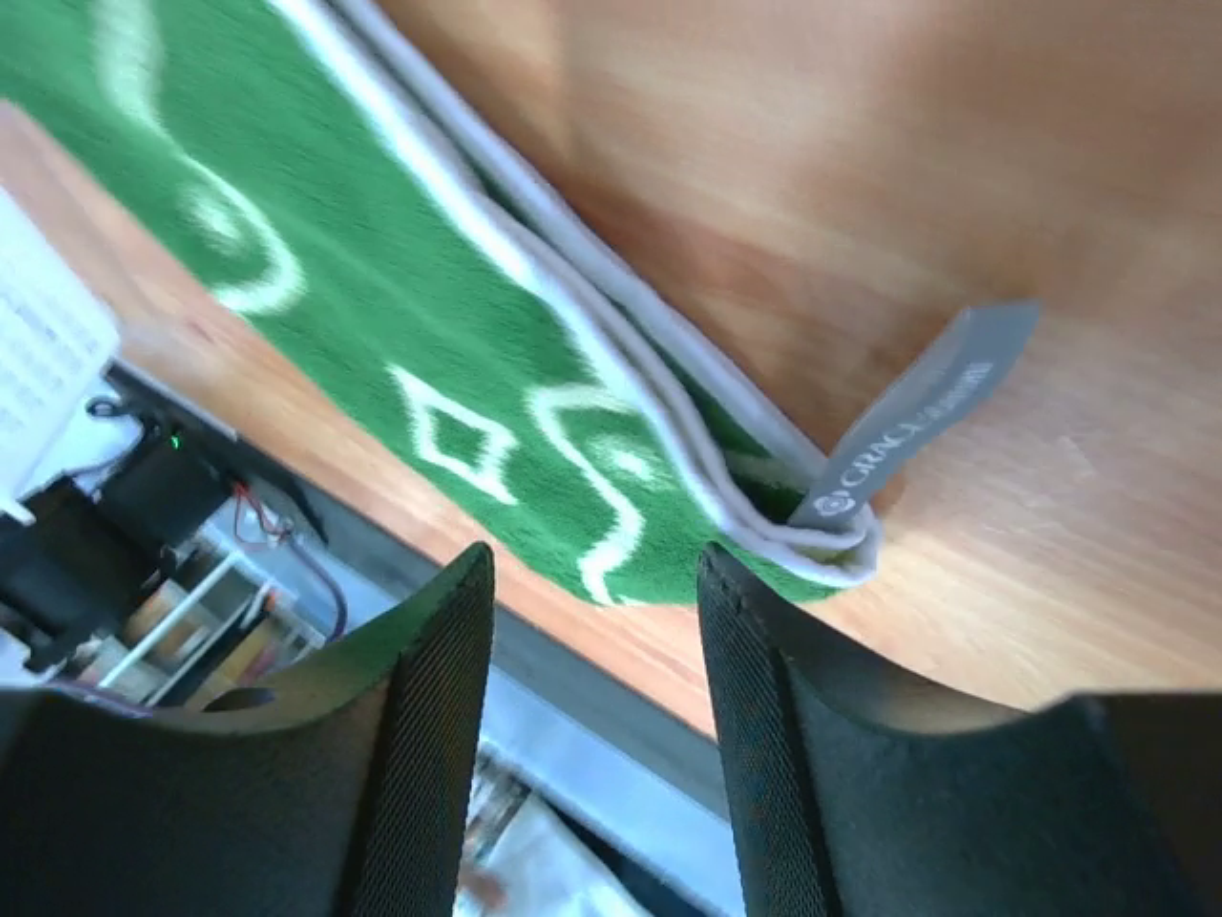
the grey label z distance from camera: 105 mm
width of the grey label: 11 mm
